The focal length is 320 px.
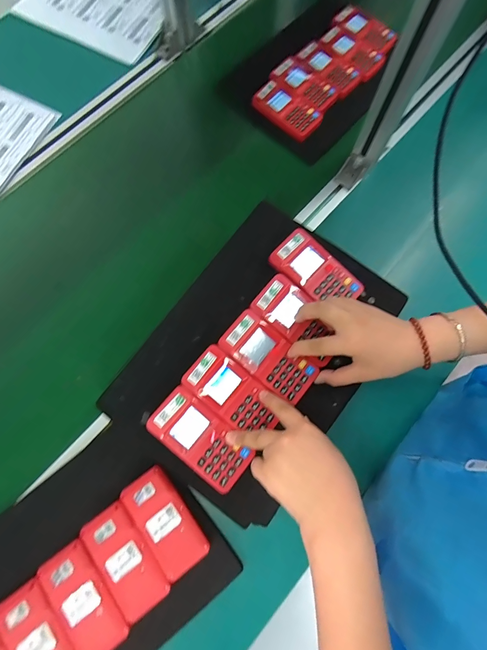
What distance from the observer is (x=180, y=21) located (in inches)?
23.25

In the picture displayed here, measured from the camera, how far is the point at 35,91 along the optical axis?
642mm

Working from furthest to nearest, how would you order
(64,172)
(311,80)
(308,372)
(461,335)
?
(64,172) → (311,80) → (308,372) → (461,335)

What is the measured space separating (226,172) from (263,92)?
0.500 ft

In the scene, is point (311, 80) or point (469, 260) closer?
point (311, 80)

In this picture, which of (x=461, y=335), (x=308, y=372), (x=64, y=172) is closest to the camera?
(x=461, y=335)

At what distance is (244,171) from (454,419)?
55.9 cm

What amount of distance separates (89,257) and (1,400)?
0.37 metres

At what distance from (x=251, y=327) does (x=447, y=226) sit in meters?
0.64

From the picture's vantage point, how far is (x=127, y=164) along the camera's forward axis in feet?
2.34

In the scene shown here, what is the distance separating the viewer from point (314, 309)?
1.195ft

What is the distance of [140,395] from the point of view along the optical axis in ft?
1.31

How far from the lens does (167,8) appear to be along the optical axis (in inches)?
22.26

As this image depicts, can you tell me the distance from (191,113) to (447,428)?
2.213 feet

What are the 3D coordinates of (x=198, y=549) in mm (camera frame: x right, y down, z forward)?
(-55, 278, 397)

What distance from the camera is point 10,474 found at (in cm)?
60.5

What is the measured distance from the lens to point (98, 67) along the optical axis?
2.066 ft

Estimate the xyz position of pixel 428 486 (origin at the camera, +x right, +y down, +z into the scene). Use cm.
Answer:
(18.0, 15.7, 31.1)

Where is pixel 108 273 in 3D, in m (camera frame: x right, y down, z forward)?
(-0.340, -0.129, 0.809)

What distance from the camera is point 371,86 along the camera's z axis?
58.9cm

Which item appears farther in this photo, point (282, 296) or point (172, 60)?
point (172, 60)

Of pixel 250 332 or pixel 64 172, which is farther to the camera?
pixel 64 172

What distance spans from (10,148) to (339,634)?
795 mm
